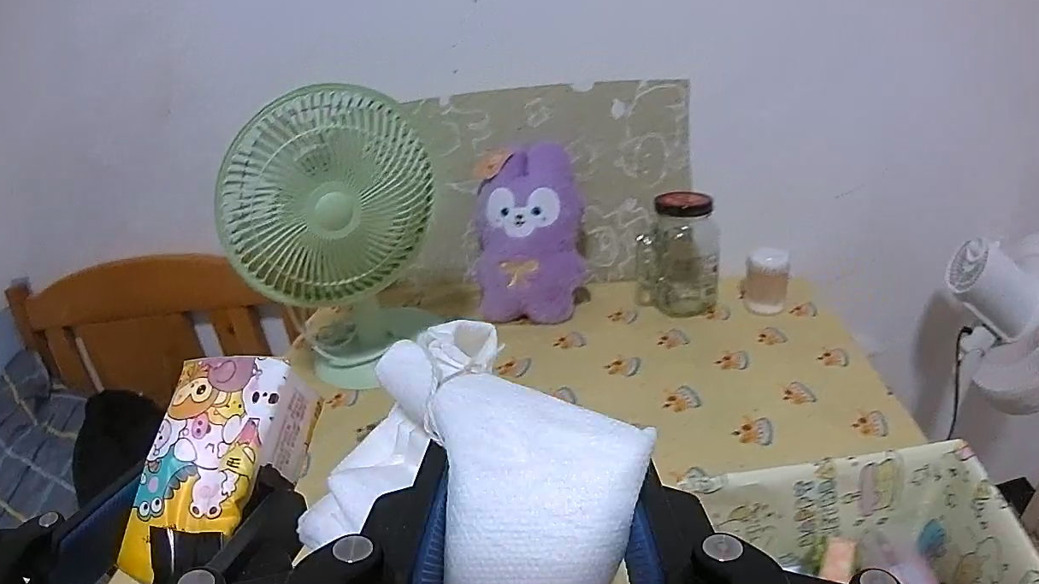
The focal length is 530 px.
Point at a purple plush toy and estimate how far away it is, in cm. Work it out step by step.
Position in the image: (532, 269)
Opposite edges: (531, 144), (531, 320)
Span in pixels = 320 - 144 = 176 px
True span ~ 22.2 cm
Distance from the camera = focal length * true span / span in pixels = 530 * 22.2 / 176 = 66.9 cm
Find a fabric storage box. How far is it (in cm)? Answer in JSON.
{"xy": [931, 497], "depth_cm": 24.9}
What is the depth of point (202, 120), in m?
0.659
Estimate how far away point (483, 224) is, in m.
0.648
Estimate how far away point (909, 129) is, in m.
0.595
